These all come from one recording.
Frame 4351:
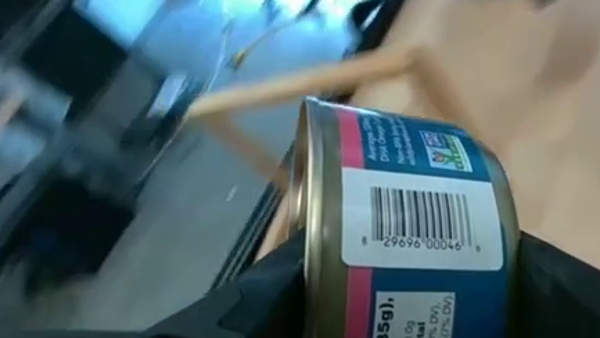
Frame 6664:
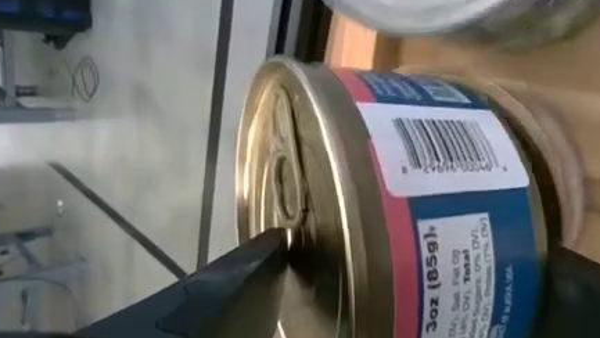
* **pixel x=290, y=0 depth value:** 0.7 feet.
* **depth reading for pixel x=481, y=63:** 0.5 feet.
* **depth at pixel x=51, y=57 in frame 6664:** 8.5 feet.
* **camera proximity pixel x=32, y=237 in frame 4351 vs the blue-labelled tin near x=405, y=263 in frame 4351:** The blue-labelled tin near x=405, y=263 in frame 4351.
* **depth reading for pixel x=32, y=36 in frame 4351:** 9.8 feet.
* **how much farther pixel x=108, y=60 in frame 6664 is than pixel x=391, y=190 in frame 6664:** 6.9 feet.
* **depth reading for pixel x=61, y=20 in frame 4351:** 10.1 feet.
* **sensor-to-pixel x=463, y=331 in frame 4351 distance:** 0.3 feet.
